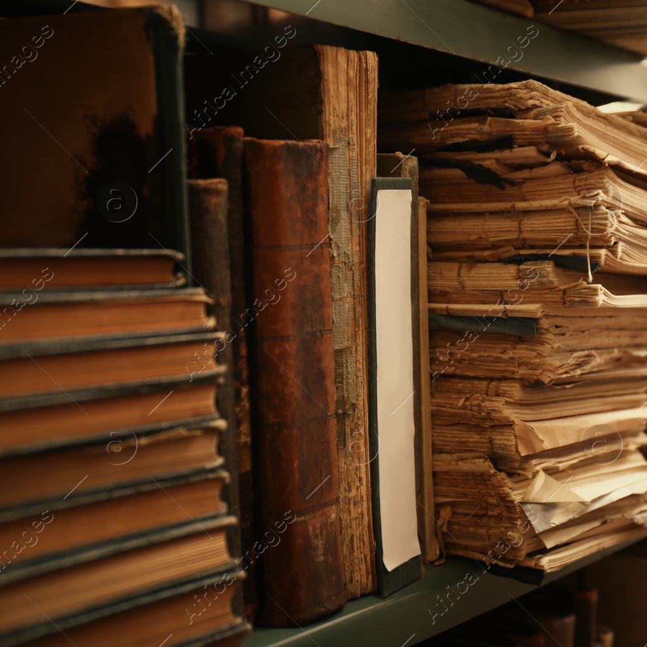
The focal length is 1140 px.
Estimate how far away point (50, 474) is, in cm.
46.3
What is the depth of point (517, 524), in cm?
65.8
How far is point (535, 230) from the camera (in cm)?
66.1
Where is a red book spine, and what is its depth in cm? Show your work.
Pixel: (295, 383)
Edges: (287, 142), (299, 624)
Size in pixels = sqrt((299 - 287)**2 + (624 - 142)**2) = 482 px
Physical size ~ 24.0 cm
Depth = focal length * physical size / size in pixels = 1140 * 24.0 / 482 = 56.8 cm
